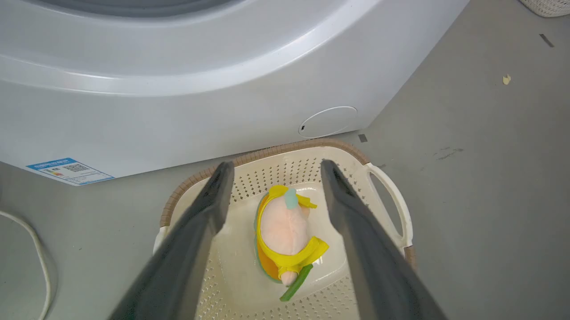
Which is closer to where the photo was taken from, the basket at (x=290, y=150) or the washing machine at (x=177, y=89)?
The washing machine is closest.
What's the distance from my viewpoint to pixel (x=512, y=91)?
About 588 mm from the camera.
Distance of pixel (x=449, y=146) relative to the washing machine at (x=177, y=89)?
It comes to 585 mm.
